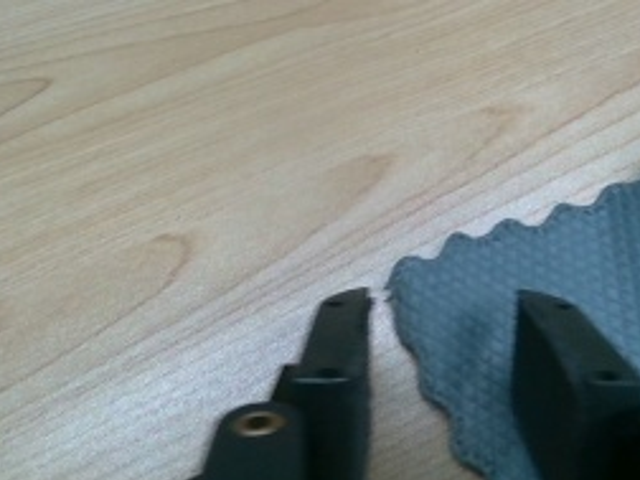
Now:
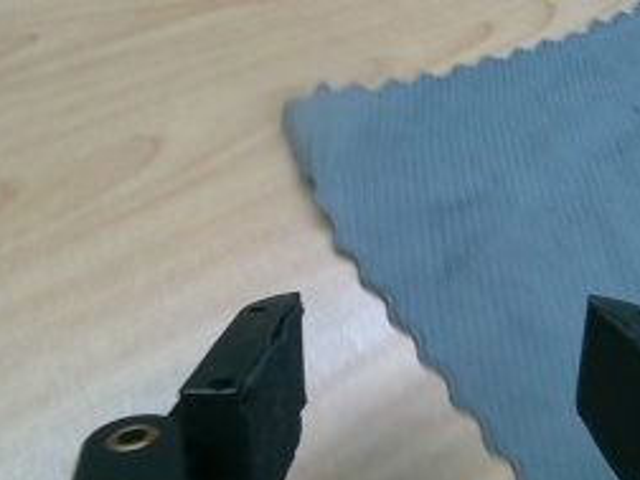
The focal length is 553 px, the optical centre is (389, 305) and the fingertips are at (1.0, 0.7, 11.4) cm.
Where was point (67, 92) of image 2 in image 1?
[79, 165]
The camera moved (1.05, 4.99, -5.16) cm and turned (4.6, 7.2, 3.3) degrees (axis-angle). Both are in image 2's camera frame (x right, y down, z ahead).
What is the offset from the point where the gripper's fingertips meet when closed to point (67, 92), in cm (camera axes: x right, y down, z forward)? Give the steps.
In image 1: (79, 165)
Lens distortion: small
With the camera's turn undone = (79, 165) rotated by (-4.6, -7.2, -3.3) degrees = (-21, 223)
Parallax in y = 223 − 92 = 131 px
Pixels from centre = 223 − 305 = -82 px
Depth = (focal length × move down − pixels from centre × move ahead) / parallax = (553 × 4.99 − (-82) × (-5.16)) / 131 = (2759.47 − 423.12) / 131 = 2336.35 / 131 = 17.8 cm
Right of the camera = (x − centre x) × depth / focal length = (67 − 389) × 17.8 / 553 = -10.4 cm
Down from the camera = (y − centre y) × depth / focal length = (92 − 305) × 17.8 / 553 = -6.9 cm
Offset = (right, down, depth) − fingertips = (-10.4, -6.9, 17.8) − (1.0, 0.7, 11.4) = (-11.4, -7.6, 6.4) cm
Between the fingers? no
